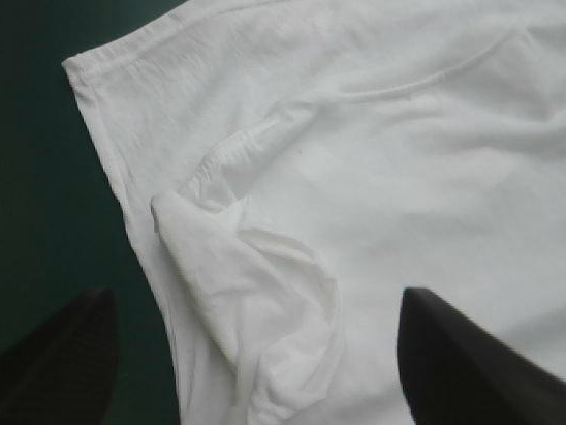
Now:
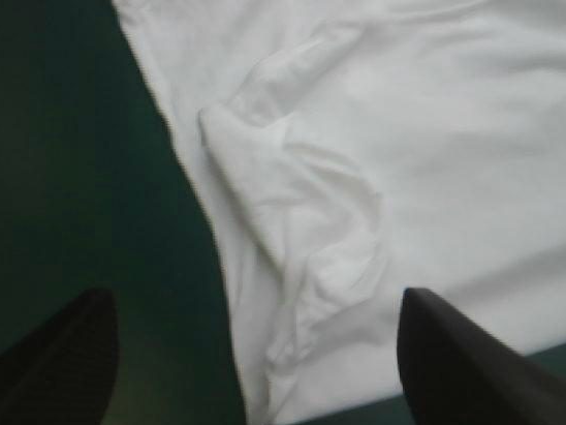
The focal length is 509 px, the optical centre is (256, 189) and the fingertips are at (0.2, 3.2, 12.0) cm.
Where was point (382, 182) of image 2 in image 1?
[336, 267]
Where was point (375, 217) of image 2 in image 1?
[329, 305]
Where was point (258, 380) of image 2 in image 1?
out of view
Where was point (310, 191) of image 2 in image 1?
[264, 280]
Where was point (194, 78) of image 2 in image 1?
[150, 160]
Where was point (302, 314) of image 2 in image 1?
[253, 420]
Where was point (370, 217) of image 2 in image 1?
[324, 305]
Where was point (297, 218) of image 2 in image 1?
[251, 309]
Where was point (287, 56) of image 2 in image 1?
[244, 138]
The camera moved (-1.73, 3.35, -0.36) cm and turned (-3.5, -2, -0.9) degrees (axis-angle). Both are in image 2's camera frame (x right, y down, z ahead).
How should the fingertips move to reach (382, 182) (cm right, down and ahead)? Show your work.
Same point in image 1: (336, 267)
Lens distortion: small
With the camera's turn undone = (336, 267) rotated by (3.5, 2, 0.9) degrees = (353, 237)
Parallax in y = 237 - 182 = 55 px
Pixels from centre = 237 - 189 = 48 px
Depth = (focal length * move down - pixels from centre * move ahead) / parallax = (509 * 3.35 - 48 * (-0.36)) / 55 = (1705.15 - (-17.28)) / 55 = 1722.43 / 55 = 31.3 cm
Right of the camera = (x - centre x) * depth / focal length = (382 - 256) * 31.3 / 509 = 7.7 cm
Down from the camera = (y - centre y) * depth / focal length = (182 - 189) * 31.3 / 509 = -0.4 cm
Offset = (right, down, depth) - fingertips = (7.7, -0.4, 31.3) - (0.2, 3.2, 12.0) = (7.5, -3.6, 19.3) cm
Between the fingers? no
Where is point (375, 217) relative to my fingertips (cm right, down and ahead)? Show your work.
Same point in image 1: (329, 305)
Lens distortion: small
With the camera's turn undone = (329, 305) rotated by (3.5, 2, 0.9) degrees = (345, 275)
Parallax in y = 275 - 217 = 58 px
Pixels from centre = 275 - 189 = 86 px
Depth = (focal length * move down - pixels from centre * move ahead) / parallax = (509 * 3.35 - 86 * (-0.36)) / 58 = (1705.15 - (-30.96)) / 58 = 1736.11 / 58 = 29.9 cm
Right of the camera = (x - centre x) * depth / focal length = (375 - 256) * 29.9 / 509 = 7.0 cm
Down from the camera = (y - centre y) * depth / focal length = (217 - 189) * 29.9 / 509 = 1.6 cm
Offset = (right, down, depth) - fingertips = (7.0, 1.6, 29.9) - (0.2, 3.2, 12.0) = (6.8, -1.6, 17.9) cm
Between the fingers? no
